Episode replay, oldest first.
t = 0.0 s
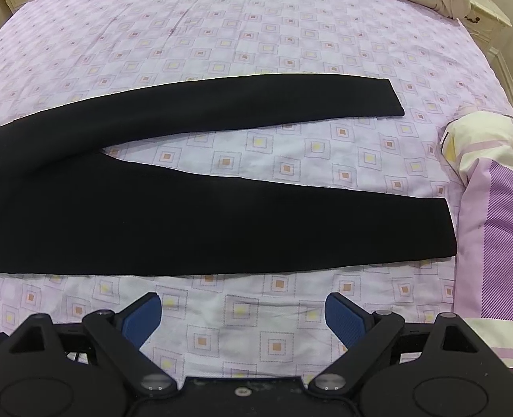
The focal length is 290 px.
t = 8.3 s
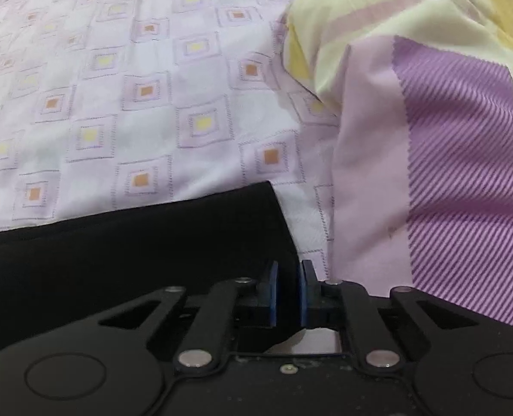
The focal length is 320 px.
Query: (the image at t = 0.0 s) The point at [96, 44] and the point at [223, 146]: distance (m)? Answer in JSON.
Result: {"answer_m": 0.427}
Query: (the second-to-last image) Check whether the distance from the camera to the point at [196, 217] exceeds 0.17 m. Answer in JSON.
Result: {"answer": true}
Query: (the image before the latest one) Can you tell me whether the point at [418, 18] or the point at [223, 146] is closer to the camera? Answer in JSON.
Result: {"answer": "point at [223, 146]"}
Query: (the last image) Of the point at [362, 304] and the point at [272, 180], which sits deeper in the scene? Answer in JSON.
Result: {"answer": "point at [272, 180]"}
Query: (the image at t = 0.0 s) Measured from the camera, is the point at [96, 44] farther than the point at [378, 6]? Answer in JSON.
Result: {"answer": false}
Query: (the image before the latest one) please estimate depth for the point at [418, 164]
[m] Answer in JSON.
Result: {"answer_m": 0.442}
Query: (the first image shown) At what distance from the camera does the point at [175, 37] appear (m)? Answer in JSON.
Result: {"answer_m": 0.538}
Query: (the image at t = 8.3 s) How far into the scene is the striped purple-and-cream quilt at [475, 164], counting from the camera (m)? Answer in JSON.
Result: {"answer_m": 0.135}
